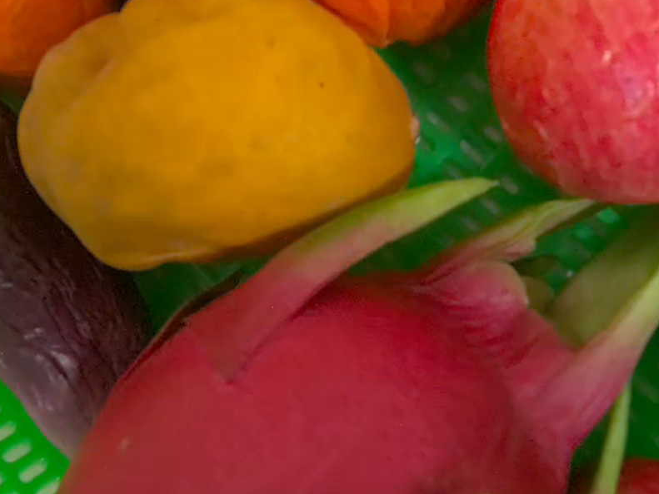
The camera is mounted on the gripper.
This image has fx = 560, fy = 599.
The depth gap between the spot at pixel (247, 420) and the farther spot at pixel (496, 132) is 66mm.
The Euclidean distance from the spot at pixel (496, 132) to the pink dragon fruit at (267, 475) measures 104mm.
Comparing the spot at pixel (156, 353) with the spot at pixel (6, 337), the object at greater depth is the spot at pixel (6, 337).
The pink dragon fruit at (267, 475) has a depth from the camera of 77mm.
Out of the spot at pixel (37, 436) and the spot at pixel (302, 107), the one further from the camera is the spot at pixel (37, 436).
